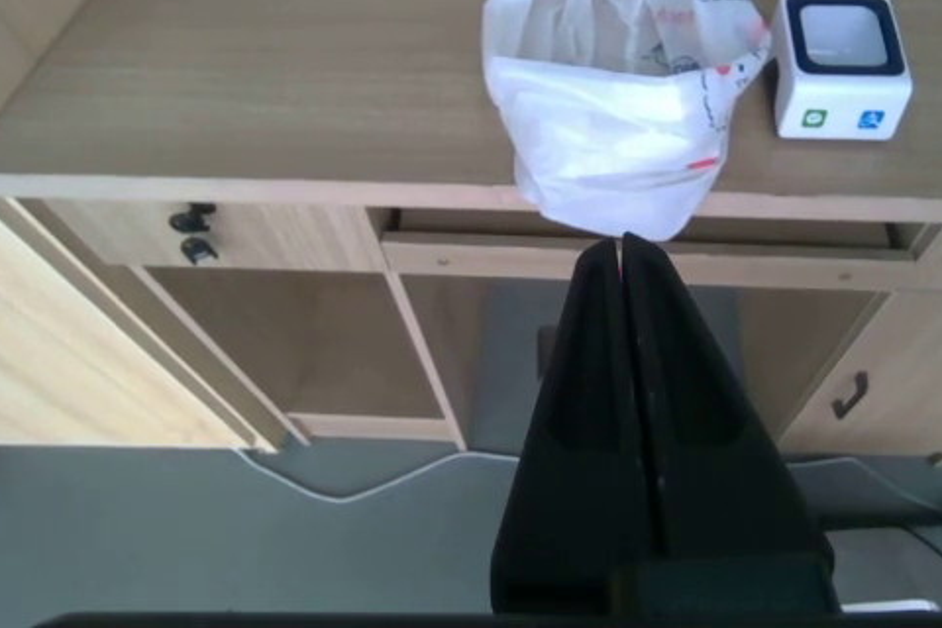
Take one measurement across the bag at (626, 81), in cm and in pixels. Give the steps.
Physical span ≈ 19.5 cm
Endpoints: (487, 81), (750, 81)
Apparent span = 750 - 487 = 263 px
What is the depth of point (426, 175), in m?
0.53
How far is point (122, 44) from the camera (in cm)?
63.4
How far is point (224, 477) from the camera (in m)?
1.13
